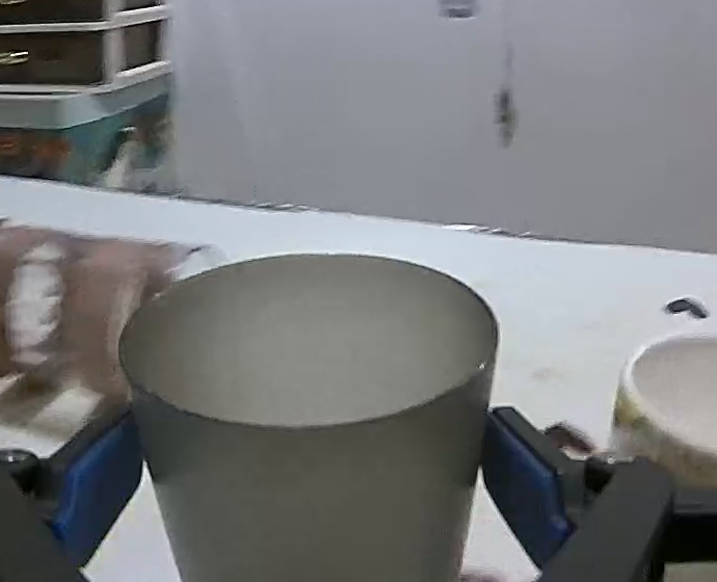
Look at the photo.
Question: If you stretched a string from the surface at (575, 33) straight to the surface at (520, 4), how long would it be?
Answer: about 90 millimetres

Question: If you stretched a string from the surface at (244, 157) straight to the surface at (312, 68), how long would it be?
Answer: about 190 millimetres

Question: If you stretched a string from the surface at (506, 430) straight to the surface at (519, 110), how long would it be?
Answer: about 1042 millimetres

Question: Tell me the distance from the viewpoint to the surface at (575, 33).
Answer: about 1035 millimetres

